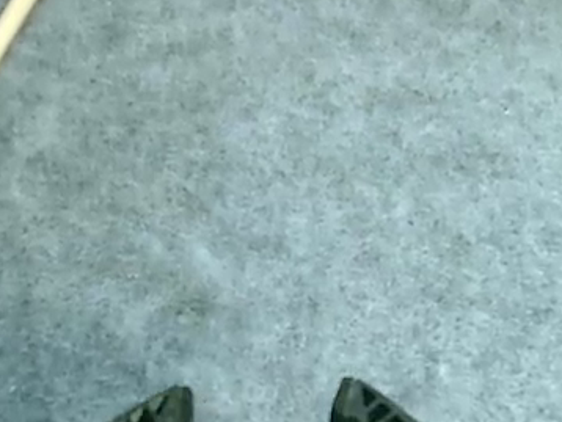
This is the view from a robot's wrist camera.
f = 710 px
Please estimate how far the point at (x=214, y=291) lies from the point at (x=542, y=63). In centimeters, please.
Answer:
13.3 cm
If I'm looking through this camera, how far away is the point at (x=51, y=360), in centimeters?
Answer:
15.8 cm
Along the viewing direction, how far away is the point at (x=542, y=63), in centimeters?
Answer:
23.3 cm
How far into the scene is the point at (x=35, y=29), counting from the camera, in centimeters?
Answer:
19.4 cm
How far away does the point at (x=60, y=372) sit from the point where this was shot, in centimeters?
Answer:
15.7 cm
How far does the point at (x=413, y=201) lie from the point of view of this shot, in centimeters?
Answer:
20.0 cm
